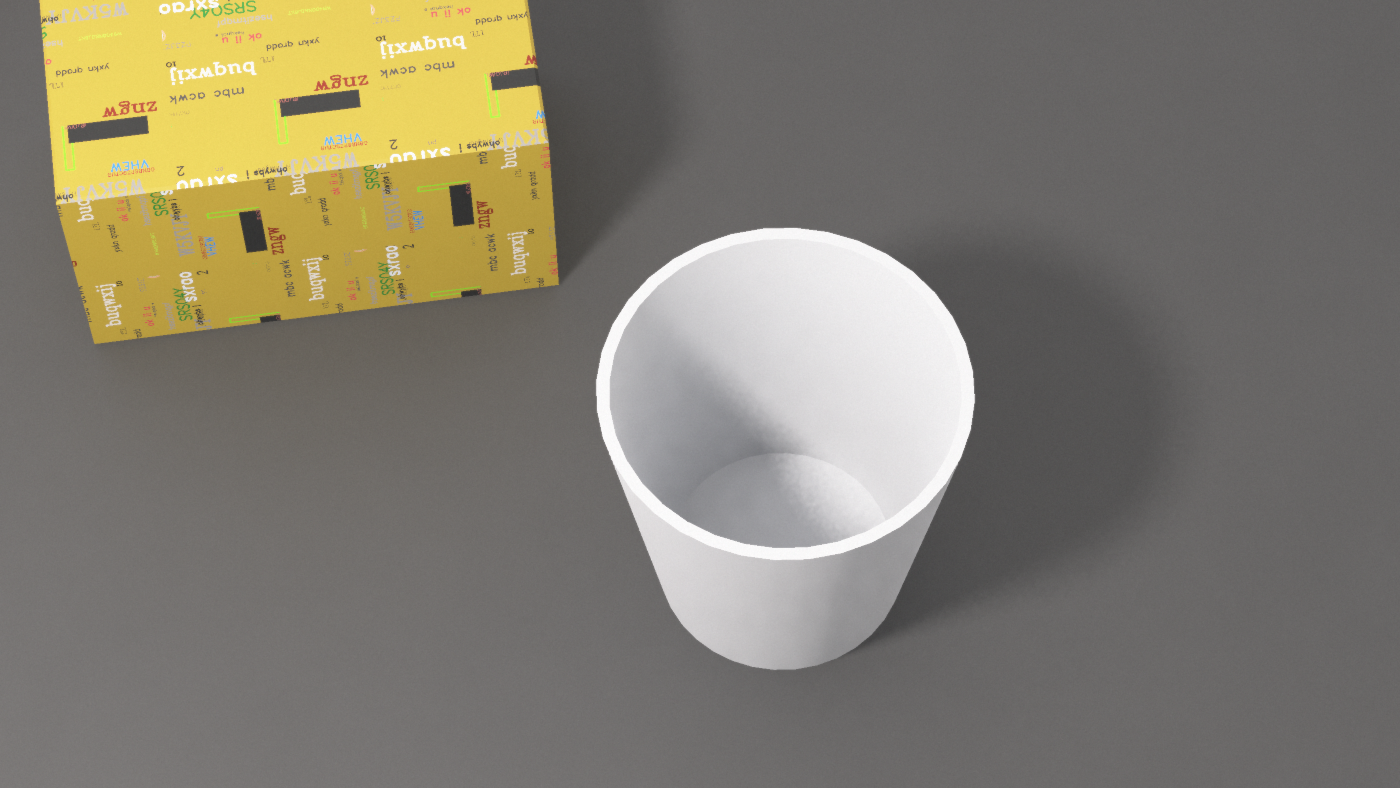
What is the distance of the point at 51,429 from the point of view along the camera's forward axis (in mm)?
1066

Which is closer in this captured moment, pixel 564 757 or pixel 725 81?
pixel 564 757

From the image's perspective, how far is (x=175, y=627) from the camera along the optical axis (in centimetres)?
103.9

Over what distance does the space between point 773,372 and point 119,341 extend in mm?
177

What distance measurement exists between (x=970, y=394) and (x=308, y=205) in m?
0.180

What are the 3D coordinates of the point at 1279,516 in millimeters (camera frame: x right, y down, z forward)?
(147, 31, 1052)

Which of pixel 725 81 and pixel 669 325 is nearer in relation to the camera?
pixel 669 325

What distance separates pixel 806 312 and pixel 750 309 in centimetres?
1.4

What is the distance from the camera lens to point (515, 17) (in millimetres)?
1040

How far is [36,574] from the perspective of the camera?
3.431 feet

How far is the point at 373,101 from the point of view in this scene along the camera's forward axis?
1.028 meters

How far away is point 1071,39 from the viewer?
44.15 inches

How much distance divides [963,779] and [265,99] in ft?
0.792

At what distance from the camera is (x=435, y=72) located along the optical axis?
3.386 ft

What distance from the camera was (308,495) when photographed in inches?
41.58

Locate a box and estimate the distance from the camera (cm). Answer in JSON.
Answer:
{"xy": [294, 157], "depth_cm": 102.0}

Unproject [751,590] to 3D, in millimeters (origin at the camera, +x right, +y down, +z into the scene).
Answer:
(12, 46, 972)
